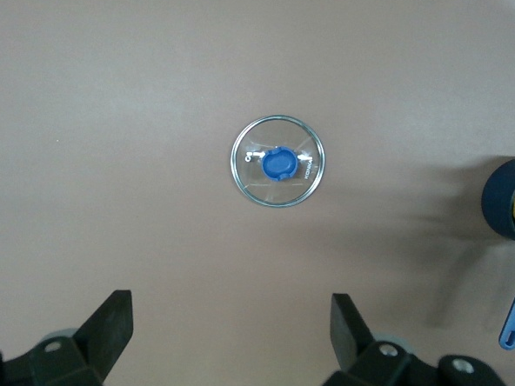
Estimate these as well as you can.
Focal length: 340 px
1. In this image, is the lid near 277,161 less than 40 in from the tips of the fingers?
Yes.
